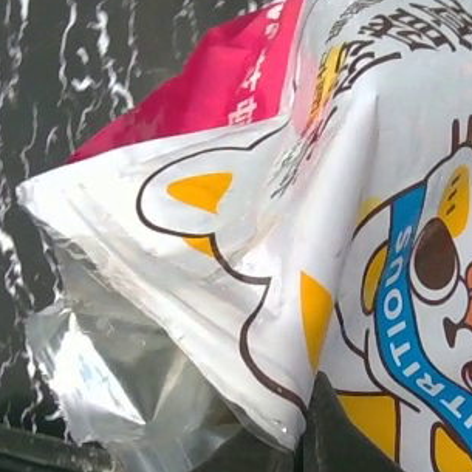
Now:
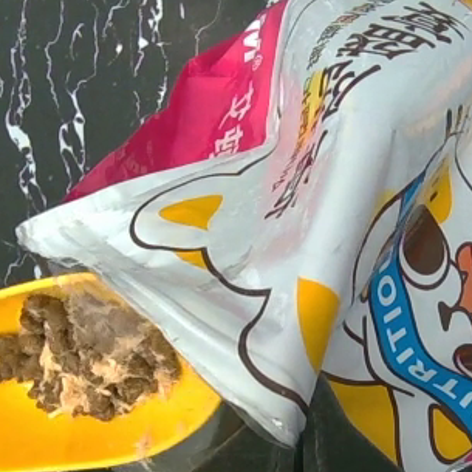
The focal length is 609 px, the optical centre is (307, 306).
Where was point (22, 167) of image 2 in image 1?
[7, 269]
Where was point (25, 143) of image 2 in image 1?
[8, 245]
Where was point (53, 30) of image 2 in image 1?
[27, 135]
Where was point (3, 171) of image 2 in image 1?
out of view
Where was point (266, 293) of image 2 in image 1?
moved
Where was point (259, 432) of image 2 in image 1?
on the gripper
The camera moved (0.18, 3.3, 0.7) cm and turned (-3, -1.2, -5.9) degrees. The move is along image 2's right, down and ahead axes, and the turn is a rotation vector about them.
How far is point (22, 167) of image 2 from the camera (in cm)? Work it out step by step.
Match in image 1: (7, 269)
Lens distortion: small
Without the rotation = (7, 269) rotated by (3, 1.2, 5.9) degrees = (28, 208)
Disparity in y = 208 - 167 = 41 px
Pixels from centre = 208 - 306 = -98 px
Depth = (focal length * move down - pixels from centre * move ahead) / disparity = (609 * 3.3 - (-98) * 0.7) / 41 = (2009.7 - (-68.6)) / 41 = 2078.3 / 41 = 50.7 cm
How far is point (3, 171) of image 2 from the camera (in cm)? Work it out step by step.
Match in image 1: out of view, so can't triangulate
Depth by eye: about 51.5 cm
